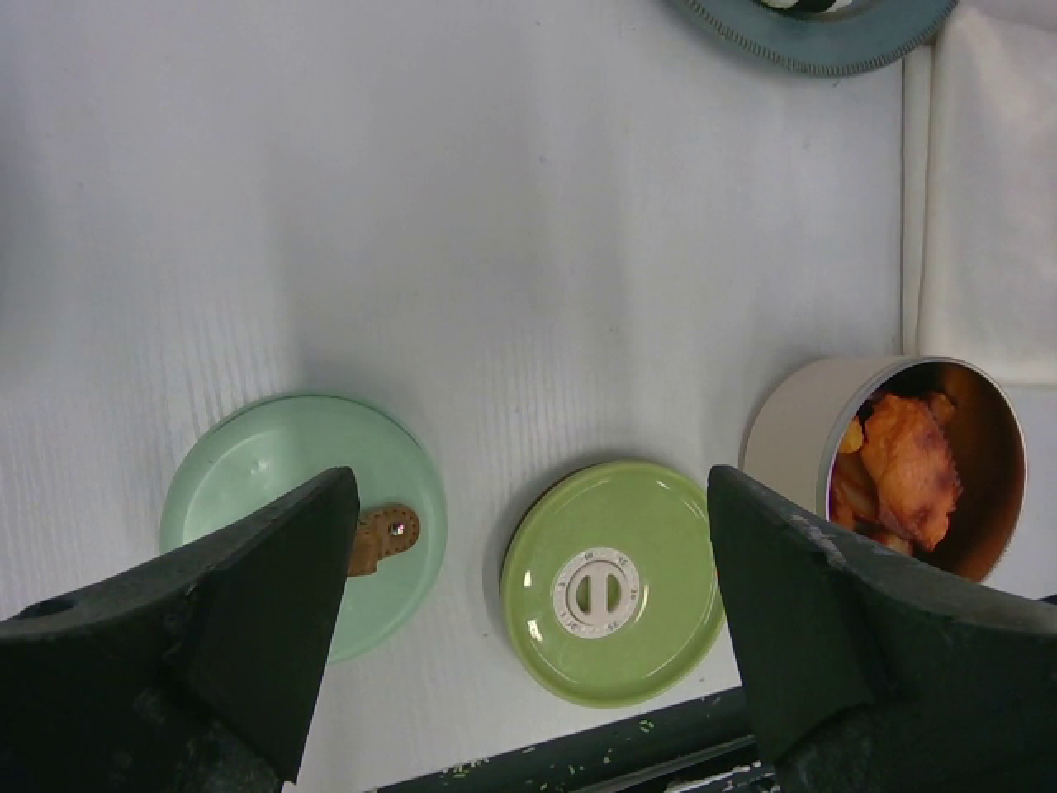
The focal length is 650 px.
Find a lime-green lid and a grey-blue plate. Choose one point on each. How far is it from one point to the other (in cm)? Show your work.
Lime-green lid: pixel (611, 587), depth ≈ 29.6 cm
Grey-blue plate: pixel (864, 37), depth ≈ 30.8 cm
Difference in the image plane ≈ 28.9 cm
Depth difference = 30.8 - 29.6 = 1.2 cm
Total distance = sqrt(difference in the image plane^2 + depth difference^2) = sqrt(28.9^2 + 1.2^2) = 28.9 cm
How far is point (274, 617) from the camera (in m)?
0.103
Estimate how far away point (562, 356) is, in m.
0.292
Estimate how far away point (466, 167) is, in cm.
27.2
